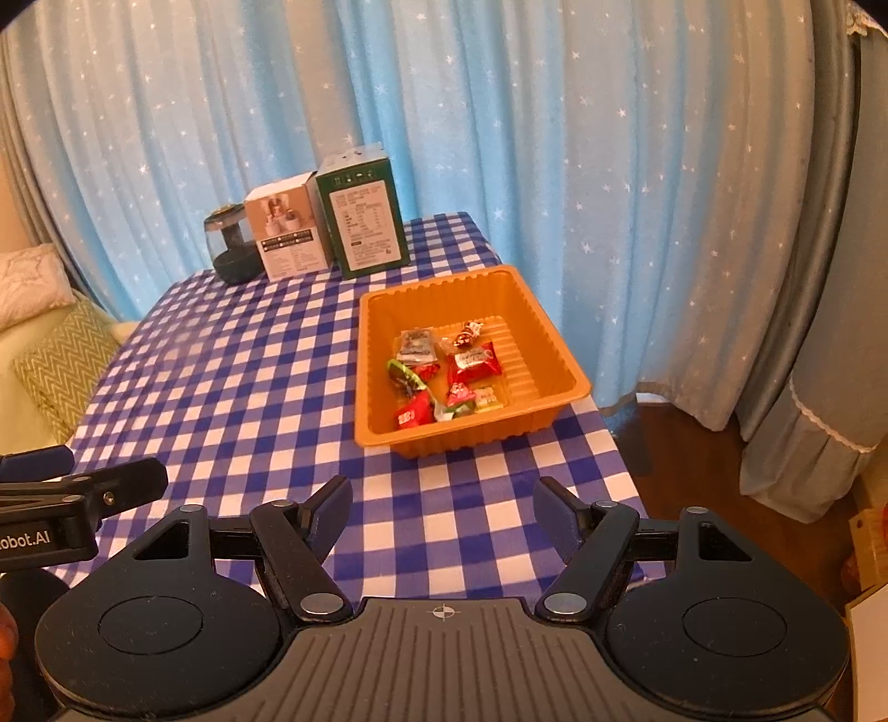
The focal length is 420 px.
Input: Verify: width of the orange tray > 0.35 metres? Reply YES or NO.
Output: NO
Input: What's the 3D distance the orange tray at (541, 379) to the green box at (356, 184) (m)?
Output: My estimate is 0.443 metres.
